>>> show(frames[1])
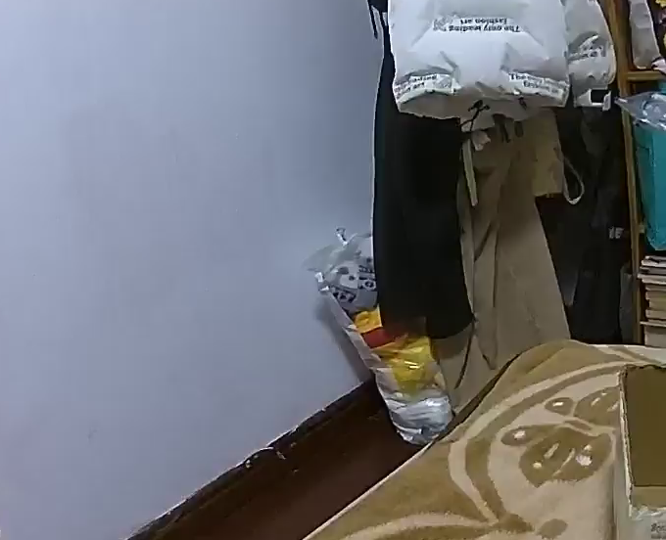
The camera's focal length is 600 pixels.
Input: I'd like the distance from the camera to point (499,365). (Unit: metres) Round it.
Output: 1.3 meters.
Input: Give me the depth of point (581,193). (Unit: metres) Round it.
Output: 1.3 meters.
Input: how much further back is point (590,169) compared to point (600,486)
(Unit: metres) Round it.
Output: 0.8 meters.
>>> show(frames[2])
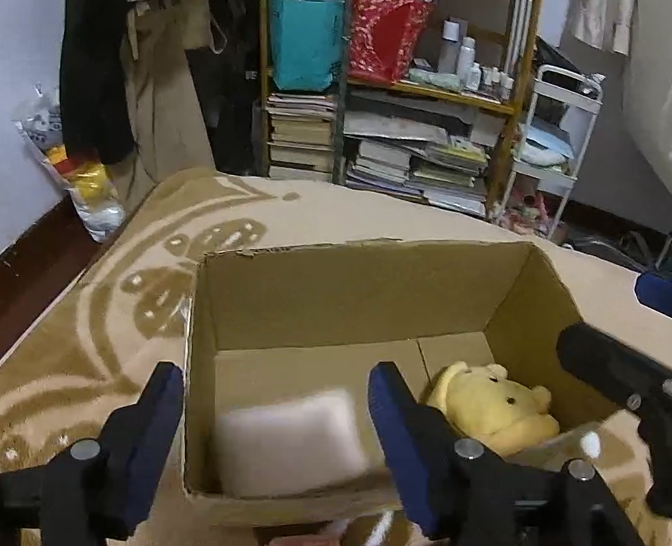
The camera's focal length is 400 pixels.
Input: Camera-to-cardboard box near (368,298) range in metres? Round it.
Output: 0.3 meters.
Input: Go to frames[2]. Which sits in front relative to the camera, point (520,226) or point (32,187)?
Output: Point (32,187).
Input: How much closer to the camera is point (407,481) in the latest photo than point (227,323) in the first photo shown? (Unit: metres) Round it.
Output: 1.1 meters.
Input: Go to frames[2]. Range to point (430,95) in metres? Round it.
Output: 1.0 meters.
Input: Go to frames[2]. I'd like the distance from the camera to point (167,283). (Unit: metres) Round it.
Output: 0.4 meters.
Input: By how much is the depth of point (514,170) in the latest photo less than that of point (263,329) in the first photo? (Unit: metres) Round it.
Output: 0.3 meters.
